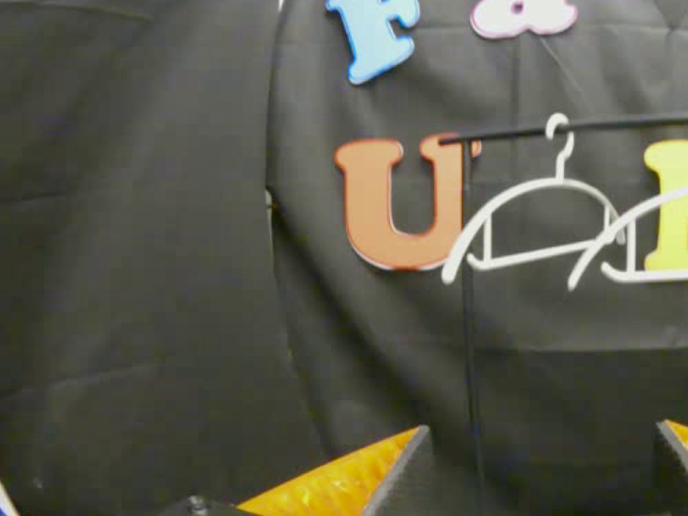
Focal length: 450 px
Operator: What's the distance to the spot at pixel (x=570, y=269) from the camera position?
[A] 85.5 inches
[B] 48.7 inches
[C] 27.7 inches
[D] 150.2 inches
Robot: C
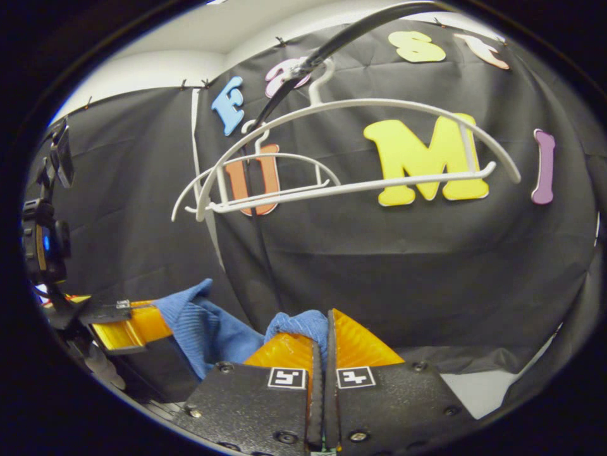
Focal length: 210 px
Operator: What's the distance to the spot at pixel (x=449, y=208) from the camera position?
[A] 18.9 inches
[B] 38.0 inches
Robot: A
